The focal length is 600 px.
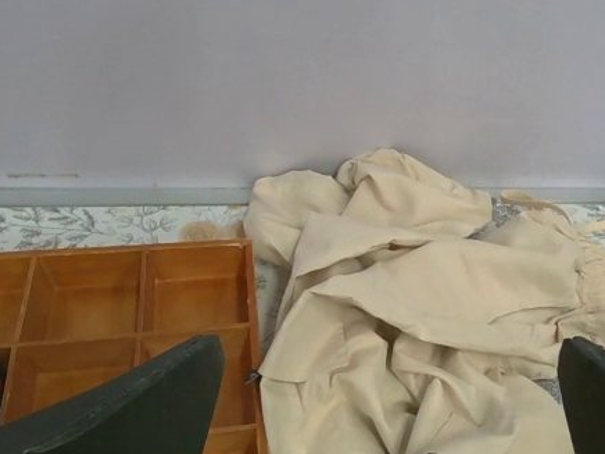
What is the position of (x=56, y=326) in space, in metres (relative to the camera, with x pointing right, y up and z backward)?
(-0.198, -0.083, -0.518)

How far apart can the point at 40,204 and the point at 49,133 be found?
0.07 meters

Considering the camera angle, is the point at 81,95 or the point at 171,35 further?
the point at 81,95

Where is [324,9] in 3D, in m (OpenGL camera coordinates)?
(0.020, 0.176, -0.500)

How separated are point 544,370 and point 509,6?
311mm

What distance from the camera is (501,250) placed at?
509 millimetres

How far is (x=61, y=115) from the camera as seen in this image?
577mm

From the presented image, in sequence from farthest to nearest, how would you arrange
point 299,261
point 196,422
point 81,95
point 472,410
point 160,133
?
point 160,133 → point 81,95 → point 299,261 → point 472,410 → point 196,422

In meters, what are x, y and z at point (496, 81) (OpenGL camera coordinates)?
(0.185, 0.139, -0.556)

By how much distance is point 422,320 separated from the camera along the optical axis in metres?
0.46

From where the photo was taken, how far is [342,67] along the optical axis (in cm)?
54.3

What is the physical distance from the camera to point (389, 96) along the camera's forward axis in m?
0.57

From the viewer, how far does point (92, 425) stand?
0.303 ft

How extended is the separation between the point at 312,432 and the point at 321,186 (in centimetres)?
26.1

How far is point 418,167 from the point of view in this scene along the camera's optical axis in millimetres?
607

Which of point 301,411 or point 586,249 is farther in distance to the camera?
point 586,249

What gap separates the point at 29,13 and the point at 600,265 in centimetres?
52.0

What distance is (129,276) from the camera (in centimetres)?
54.0

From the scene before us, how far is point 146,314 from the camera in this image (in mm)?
497

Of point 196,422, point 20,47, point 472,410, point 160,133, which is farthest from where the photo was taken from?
point 160,133

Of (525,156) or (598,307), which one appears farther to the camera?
(525,156)

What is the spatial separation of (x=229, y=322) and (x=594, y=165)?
0.44 meters

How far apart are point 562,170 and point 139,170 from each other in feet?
1.49
